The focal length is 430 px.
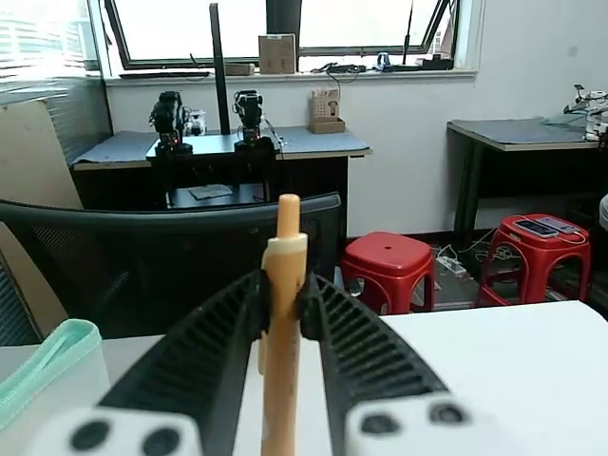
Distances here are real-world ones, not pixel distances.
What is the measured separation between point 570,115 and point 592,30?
414 mm

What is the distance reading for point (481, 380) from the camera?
20.68 inches

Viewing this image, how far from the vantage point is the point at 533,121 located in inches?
86.86

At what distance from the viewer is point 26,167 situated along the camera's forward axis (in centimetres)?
117.3

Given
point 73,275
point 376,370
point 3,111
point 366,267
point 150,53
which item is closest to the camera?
point 376,370

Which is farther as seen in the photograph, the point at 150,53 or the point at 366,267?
the point at 150,53

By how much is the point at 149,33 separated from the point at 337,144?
1.025 metres

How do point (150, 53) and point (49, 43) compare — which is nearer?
point (49, 43)

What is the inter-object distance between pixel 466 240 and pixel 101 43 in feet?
6.485

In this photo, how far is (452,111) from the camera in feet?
7.110

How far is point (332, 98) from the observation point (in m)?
2.027

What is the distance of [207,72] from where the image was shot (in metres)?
2.029

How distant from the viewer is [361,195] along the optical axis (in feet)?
7.504

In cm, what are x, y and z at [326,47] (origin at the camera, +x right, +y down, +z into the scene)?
(5.1, -89.0, 210.6)

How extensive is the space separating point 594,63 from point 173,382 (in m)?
2.661

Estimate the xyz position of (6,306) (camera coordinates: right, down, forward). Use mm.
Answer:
(-777, 195, 1074)

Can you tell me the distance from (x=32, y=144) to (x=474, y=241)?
2013 mm

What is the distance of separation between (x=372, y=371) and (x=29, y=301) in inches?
51.81

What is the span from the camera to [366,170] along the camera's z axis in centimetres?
223.9

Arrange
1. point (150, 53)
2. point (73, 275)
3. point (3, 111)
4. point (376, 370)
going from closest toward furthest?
point (376, 370) < point (73, 275) < point (3, 111) < point (150, 53)

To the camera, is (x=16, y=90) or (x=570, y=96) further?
(x=570, y=96)

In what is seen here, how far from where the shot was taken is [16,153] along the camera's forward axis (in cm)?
113.9

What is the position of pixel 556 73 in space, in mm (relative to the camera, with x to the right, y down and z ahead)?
(1206, -778, 2157)
